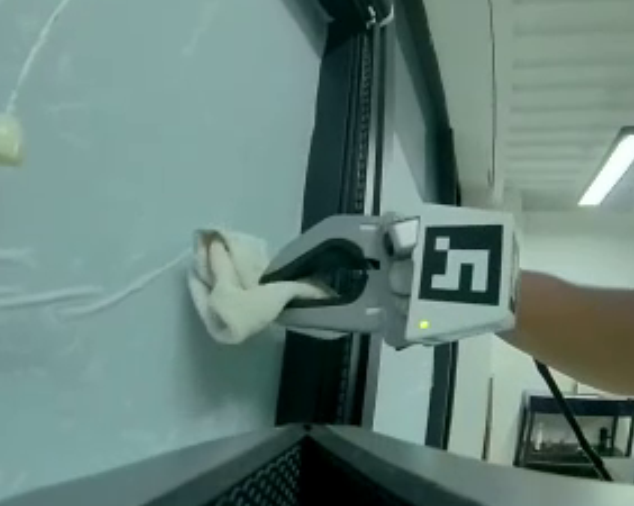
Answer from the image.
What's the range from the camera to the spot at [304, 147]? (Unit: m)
~0.480 m
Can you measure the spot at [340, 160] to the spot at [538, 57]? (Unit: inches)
~76.0 in
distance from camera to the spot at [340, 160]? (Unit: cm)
~47.0 cm
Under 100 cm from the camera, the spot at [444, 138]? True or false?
false
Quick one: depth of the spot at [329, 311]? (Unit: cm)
~26.4 cm
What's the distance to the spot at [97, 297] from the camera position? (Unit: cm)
~20.8 cm
